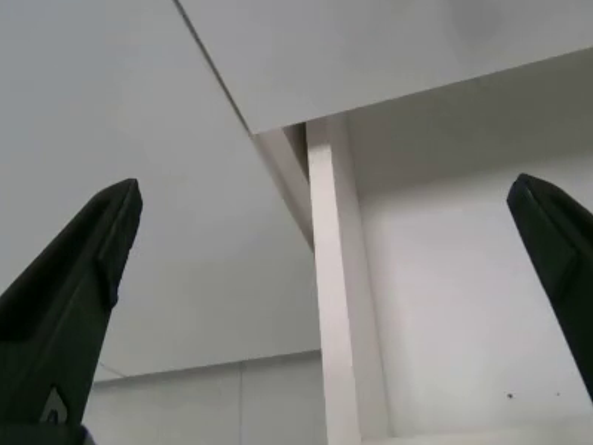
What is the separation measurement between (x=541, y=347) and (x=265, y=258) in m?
0.242

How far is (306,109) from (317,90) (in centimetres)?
1.6

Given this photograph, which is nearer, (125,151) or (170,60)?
(170,60)

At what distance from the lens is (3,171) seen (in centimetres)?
35.6

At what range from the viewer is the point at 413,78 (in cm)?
30.9

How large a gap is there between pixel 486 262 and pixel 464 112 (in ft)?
0.560

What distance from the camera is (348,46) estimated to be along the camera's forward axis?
0.949ft

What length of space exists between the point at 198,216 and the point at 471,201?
0.250m

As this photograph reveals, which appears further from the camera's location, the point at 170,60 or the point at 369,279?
the point at 369,279

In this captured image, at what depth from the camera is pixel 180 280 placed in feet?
1.581

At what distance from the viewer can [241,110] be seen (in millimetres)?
323

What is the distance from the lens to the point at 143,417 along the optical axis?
0.765 meters

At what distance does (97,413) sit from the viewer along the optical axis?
2.604 ft

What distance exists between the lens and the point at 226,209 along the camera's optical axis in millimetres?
401

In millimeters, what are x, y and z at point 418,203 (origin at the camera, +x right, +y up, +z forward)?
(116, 19, 468)

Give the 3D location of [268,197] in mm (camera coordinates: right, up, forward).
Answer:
(-23, 20, 391)

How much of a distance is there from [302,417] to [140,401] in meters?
0.274

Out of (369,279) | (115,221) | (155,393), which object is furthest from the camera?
(155,393)

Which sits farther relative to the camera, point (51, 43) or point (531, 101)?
point (531, 101)

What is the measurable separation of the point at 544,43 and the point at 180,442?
69.8cm

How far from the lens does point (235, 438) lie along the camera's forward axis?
708mm

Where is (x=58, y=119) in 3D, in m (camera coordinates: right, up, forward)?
(-0.158, 0.068, 0.321)

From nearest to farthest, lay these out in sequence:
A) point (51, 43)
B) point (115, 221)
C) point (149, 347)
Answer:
point (115, 221) < point (51, 43) < point (149, 347)
